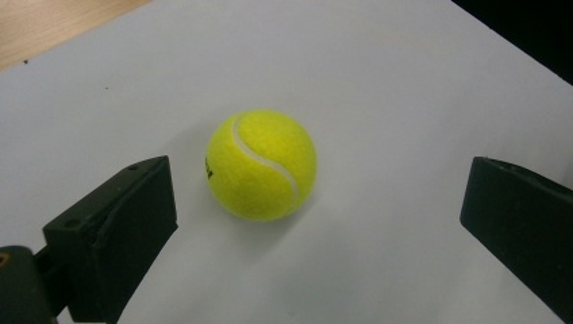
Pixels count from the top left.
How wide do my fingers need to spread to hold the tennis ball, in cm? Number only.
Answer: 6.0
